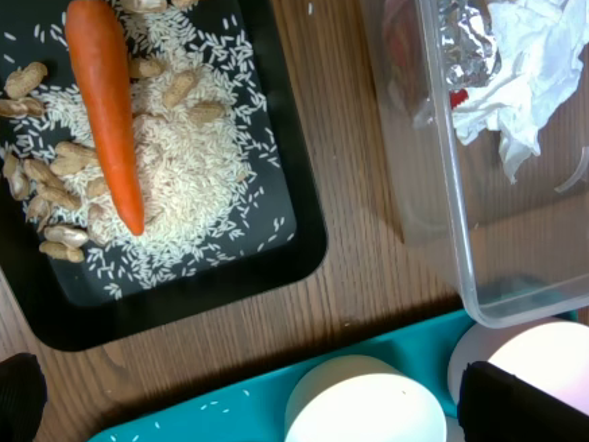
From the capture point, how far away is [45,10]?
23.6 cm

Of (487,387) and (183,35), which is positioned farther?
(183,35)

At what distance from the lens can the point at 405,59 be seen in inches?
9.56

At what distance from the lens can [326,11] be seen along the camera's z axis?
0.907ft

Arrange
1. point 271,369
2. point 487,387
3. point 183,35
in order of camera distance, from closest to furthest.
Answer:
point 487,387 < point 183,35 < point 271,369

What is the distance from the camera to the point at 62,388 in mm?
300

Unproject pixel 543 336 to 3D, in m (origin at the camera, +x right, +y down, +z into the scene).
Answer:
(0.172, 0.080, 0.319)

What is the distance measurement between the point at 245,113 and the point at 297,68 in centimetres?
4.4

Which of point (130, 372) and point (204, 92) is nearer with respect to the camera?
point (204, 92)

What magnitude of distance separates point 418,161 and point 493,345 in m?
0.148

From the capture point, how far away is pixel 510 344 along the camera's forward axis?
0.309 meters

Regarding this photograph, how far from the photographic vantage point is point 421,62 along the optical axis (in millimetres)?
220

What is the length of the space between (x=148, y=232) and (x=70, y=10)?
0.135 metres

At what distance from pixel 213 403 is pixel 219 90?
0.745 feet

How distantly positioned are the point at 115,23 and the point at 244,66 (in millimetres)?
79

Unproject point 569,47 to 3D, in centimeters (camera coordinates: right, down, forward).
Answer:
(16.9, -10.7, 28.6)

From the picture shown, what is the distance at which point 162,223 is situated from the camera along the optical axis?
278mm

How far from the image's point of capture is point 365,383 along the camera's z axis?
0.335m

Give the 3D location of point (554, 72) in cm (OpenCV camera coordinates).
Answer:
(16.2, -9.3, 28.8)

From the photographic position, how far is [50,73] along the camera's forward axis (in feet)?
0.800

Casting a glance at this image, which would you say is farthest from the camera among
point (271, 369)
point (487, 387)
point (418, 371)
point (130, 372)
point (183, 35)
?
point (418, 371)

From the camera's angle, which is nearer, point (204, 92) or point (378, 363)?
point (204, 92)

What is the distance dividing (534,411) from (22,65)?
0.933 feet
